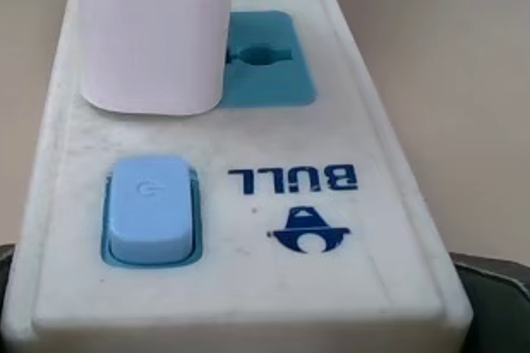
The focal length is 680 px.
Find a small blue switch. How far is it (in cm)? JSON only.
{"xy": [150, 211], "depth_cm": 8.5}
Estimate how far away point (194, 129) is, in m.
0.10
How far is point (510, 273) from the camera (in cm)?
7.8
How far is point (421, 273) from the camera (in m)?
0.08
